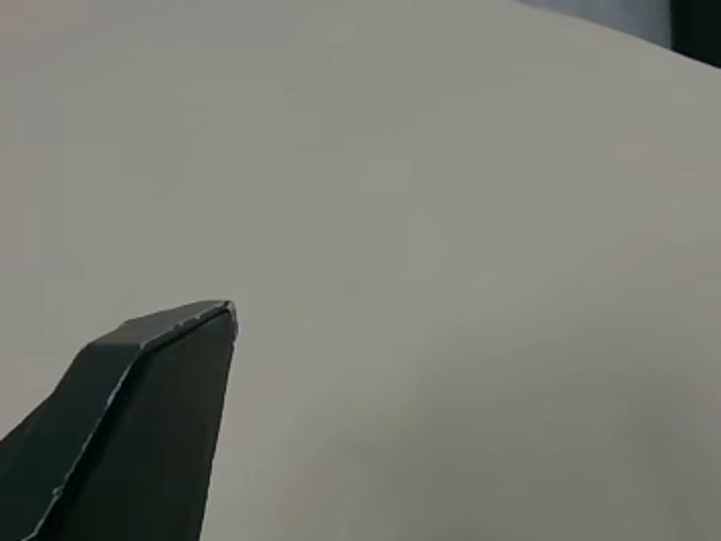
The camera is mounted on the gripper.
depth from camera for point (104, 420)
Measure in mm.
Roughly 69 mm.
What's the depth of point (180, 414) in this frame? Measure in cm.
Roughly 8.6 cm.
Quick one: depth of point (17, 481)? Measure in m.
Roughly 0.064 m.
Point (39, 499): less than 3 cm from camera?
No.
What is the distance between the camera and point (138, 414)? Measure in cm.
Roughly 7.4 cm.
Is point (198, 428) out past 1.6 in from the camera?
Yes.
